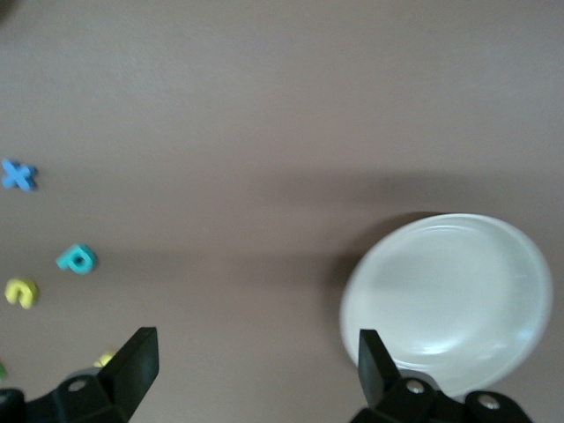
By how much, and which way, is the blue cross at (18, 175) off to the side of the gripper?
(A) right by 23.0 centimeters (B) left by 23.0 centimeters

B

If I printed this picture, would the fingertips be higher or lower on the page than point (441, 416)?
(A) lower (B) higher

B

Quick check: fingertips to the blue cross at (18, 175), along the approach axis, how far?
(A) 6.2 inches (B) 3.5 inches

A

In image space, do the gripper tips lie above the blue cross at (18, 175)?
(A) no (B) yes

A

